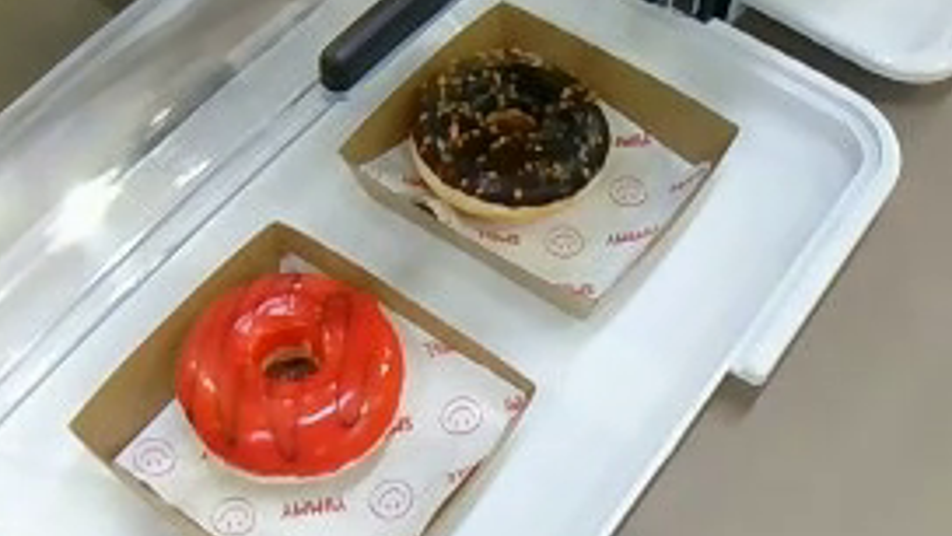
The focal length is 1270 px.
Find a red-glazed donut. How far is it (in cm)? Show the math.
Location: (288, 369)
Opposite edges: (180, 376), (404, 376)
Span in the image = 404 - 180 = 224 px
Real span ≈ 9.0 cm
Distance = focal length * real span / span in the image = 1270 * 9.0 / 224 = 51.0 cm
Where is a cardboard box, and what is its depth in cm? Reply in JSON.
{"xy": [638, 96], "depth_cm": 61.1}
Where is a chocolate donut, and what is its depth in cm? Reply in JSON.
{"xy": [509, 134], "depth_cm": 57.6}
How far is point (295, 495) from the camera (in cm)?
49.4
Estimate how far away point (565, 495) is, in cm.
51.2
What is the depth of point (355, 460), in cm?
48.7
